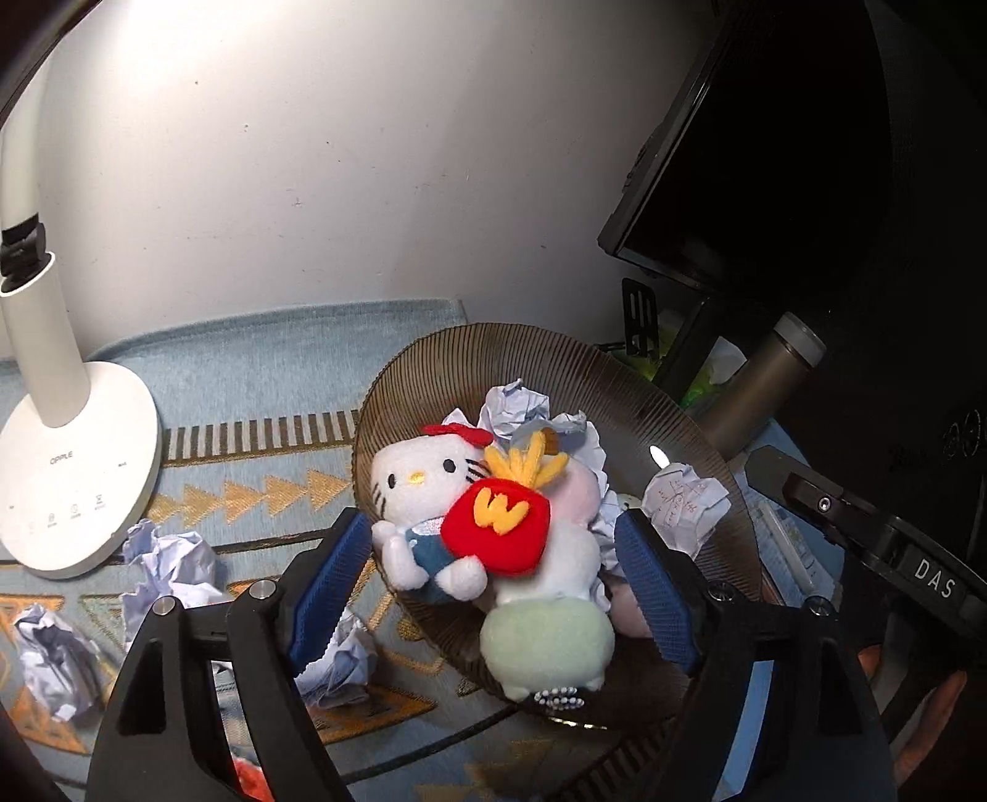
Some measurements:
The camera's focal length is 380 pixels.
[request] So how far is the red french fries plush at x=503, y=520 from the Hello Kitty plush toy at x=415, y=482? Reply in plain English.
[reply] Taking depth into account, the red french fries plush at x=503, y=520 and the Hello Kitty plush toy at x=415, y=482 are 41 millimeters apart.
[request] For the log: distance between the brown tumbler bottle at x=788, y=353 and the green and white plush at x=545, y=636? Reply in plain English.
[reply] The actual distance between the brown tumbler bottle at x=788, y=353 and the green and white plush at x=545, y=636 is close to 389 millimeters.
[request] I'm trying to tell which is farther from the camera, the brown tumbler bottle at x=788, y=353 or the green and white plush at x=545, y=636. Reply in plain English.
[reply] When the brown tumbler bottle at x=788, y=353 and the green and white plush at x=545, y=636 are compared by camera distance, the farther is the brown tumbler bottle.
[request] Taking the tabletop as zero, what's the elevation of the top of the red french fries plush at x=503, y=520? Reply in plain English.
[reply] The top of the red french fries plush at x=503, y=520 is 98 millimeters above the tabletop.
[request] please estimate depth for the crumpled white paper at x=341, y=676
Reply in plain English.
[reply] The depth of the crumpled white paper at x=341, y=676 is 114 millimeters.
